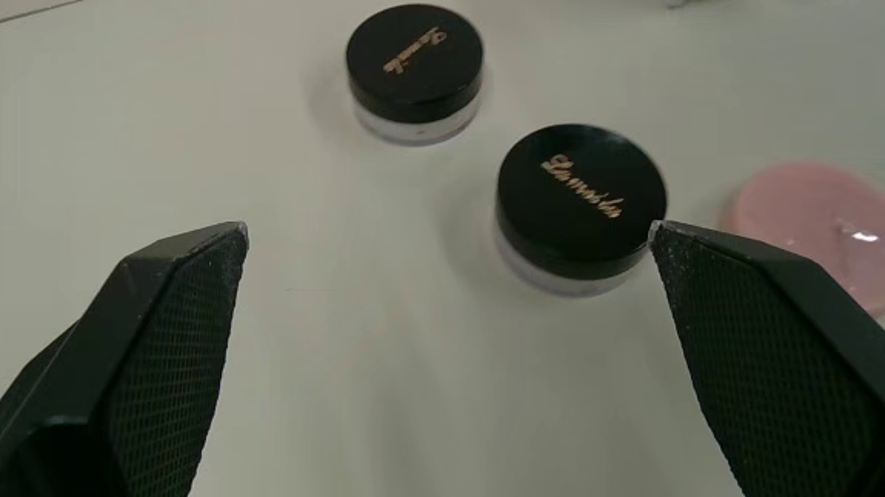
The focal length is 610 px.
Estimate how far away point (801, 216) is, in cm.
19.1
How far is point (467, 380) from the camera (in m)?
0.180
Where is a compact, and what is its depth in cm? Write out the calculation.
Position in the image: (582, 194)
Edge pixels: (536, 284), (612, 133)
Span in the image = √((612 − 536)² + (284 − 133)²) = 169 px
True span ≈ 5.5 cm
Depth = focal length × true span / span in the image = 610 × 5.5 / 169 = 19.9 cm
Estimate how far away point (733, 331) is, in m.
0.078
